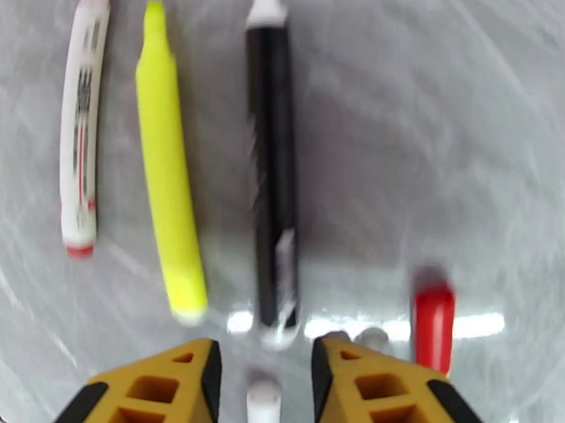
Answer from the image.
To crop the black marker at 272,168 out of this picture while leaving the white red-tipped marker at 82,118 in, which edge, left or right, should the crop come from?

Right

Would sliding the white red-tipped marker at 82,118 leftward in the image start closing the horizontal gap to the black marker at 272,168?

No

